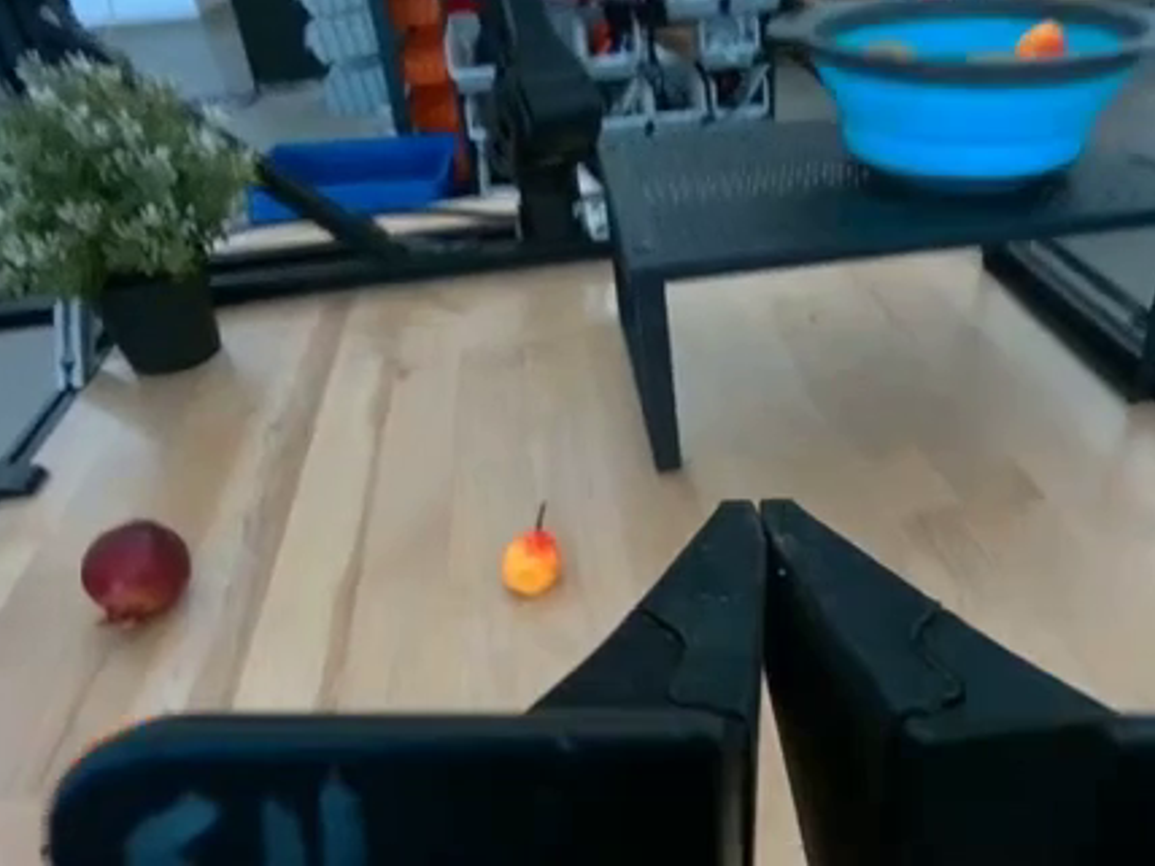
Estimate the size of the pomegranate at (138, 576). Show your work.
Real size ≈ 4.7 cm
Edge pixels: (117, 526), (154, 613)
Size in the image = √((154 - 117)² + (613 - 526)²) = 95 px
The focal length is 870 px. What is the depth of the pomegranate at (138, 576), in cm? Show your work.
Distance from the camera = focal length · real size / size in the image = 870 · 4.7 / 95 = 43.0 cm
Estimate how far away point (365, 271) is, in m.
0.74
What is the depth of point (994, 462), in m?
0.51
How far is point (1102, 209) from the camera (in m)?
0.47
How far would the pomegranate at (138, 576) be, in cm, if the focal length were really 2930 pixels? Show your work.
Distance from the camera = focal length · real size / size in the image = 2930 · 4.7 / 95 = 145.0 cm
